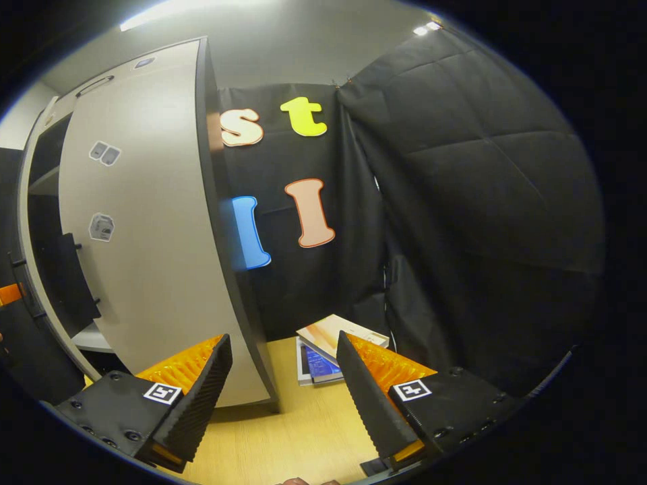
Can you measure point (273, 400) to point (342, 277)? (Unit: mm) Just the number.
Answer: 687
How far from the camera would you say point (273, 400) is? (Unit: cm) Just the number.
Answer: 35.3
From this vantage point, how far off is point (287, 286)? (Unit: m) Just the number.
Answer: 0.864
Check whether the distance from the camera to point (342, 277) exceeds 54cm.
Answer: Yes
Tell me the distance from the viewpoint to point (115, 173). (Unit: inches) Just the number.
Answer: 7.0
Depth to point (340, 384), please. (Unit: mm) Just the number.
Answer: 520
